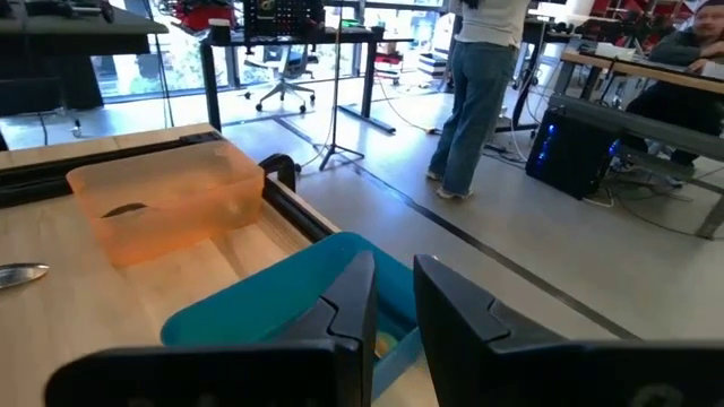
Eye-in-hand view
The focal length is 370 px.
4 feet: is the surface at <77, 122> farther than that from the camera? Answer yes or no.
=> Yes
Can you tell if the surface at <574, 187> is more than 20 feet away from the camera? Answer yes or no.
=> No
Work out how far the surface at <14, 256> is from the surface at <692, 25>.
=> Around 11.1 feet
dist the surface at <98, 115> to the surface at <77, 122>?
=> Around 0.6 feet
At what distance from the camera does the surface at <692, 25> appear?
=> Around 7.7 feet
i need the depth for the surface at <14, 256>
=> Around 1.2 feet
Please tell me whether the surface at <497, 153> or the surface at <18, 143> is farther from the camera.
=> The surface at <497, 153>
Estimate the distance between the camera and the surface at <98, 115>.
=> Around 8.8 feet
